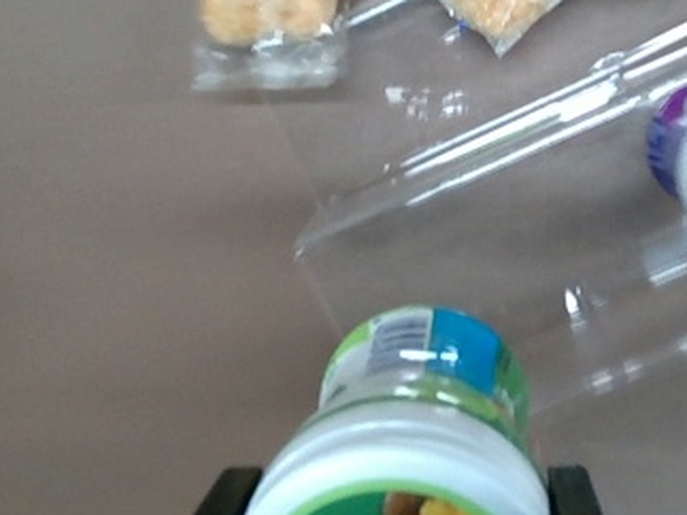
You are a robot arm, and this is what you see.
<question>Is the spot at pixel <566, 445> further away from the camera than the spot at pixel <413, 333>?</question>
<answer>Yes.</answer>
<question>Compute the depth of the spot at pixel <294, 126> in camera coordinates. Answer in cm. Digits only.</question>
<answer>42.5</answer>
<question>Identify whichever of the spot at pixel <498, 375> and the spot at pixel <532, 222> lies farther from the camera.</question>
<answer>spot at pixel <532, 222></answer>
<question>Could you work out the distance between the spot at pixel <566, 445> and the spot at pixel <294, 126>, in cm? Digits only.</question>
<answer>20.7</answer>
<question>How far is the spot at pixel <347, 130> from me, looking through this camera, in cm? Digits only.</question>
<answer>42.0</answer>
<question>How far is the spot at pixel <211, 194> from the spot at pixel <532, 222>, in cm? Digits only.</question>
<answer>16.8</answer>
<question>If I'm looking through this camera, how far away is the spot at pixel <211, 194>, in cm? Digits only.</question>
<answer>44.3</answer>
<question>What is the direct line distance between the spot at pixel <498, 375> and the spot at pixel <347, 130>, in cm? Digits only.</question>
<answer>25.6</answer>
